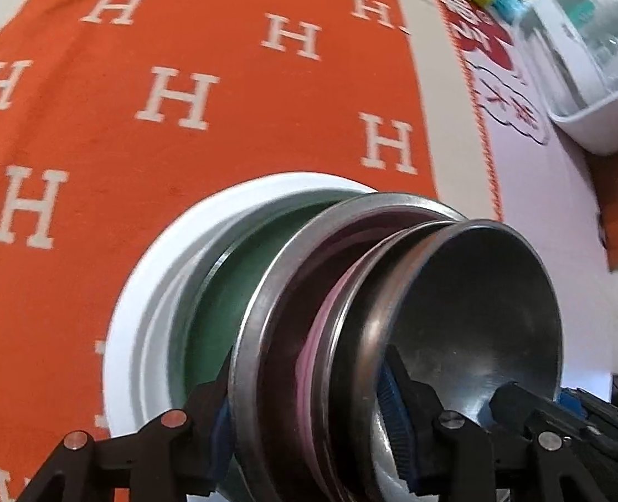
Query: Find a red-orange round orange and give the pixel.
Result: I'd need a view that shows the red-orange round orange, and this one doesn't.
Query: Distance from camera to the white plate @ (x=157, y=293): does it exceed 69 millimetres? Answer yes or no.
Result: yes
Query: Point to the green bowl, then give the depth in mm.
Result: (x=223, y=293), 141 millimetres
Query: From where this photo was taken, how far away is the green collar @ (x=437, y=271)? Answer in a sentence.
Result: I don't see any green collar in this image.
